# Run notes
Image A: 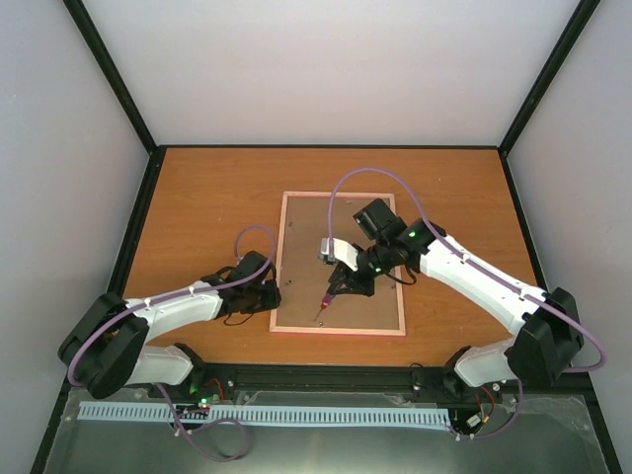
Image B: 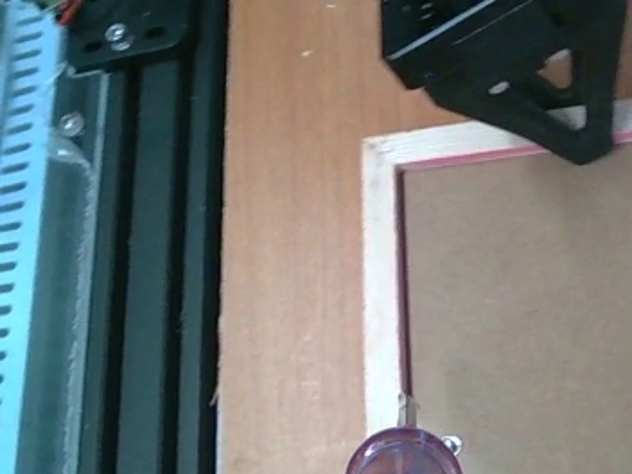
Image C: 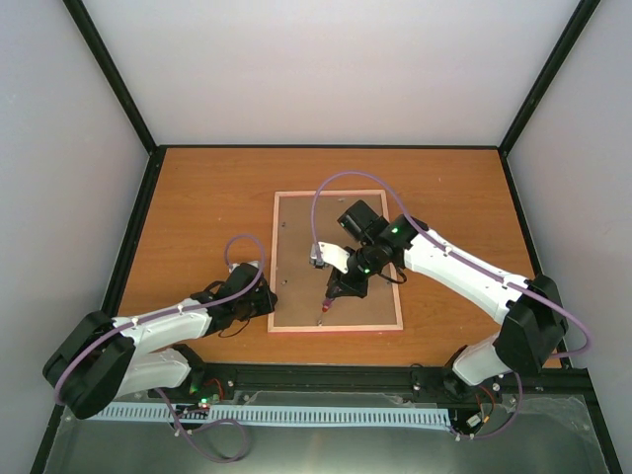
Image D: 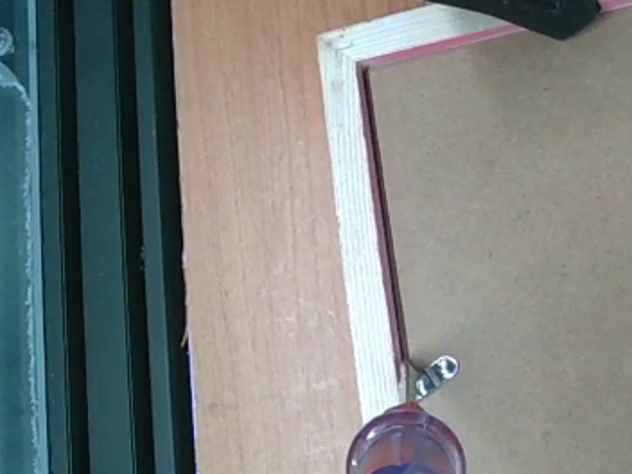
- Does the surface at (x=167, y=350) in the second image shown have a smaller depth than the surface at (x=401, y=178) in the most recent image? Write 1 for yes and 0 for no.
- 0
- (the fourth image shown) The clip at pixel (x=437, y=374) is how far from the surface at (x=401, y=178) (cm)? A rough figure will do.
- 7cm.
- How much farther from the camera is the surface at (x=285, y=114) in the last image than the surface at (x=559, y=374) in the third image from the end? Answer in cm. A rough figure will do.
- 4cm.
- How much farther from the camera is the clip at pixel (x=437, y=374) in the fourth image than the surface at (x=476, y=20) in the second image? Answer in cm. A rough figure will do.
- 5cm.
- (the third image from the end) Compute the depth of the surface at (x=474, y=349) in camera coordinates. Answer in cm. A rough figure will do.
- 26cm.
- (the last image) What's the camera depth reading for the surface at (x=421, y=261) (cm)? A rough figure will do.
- 24cm.
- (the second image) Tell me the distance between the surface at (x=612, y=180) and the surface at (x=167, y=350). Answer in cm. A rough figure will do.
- 20cm.
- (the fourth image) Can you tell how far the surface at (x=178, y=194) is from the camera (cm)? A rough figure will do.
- 30cm.
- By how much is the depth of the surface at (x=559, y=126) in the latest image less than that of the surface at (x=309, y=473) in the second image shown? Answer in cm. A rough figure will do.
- 4cm.
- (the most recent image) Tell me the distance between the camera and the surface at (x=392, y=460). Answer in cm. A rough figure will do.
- 10cm.
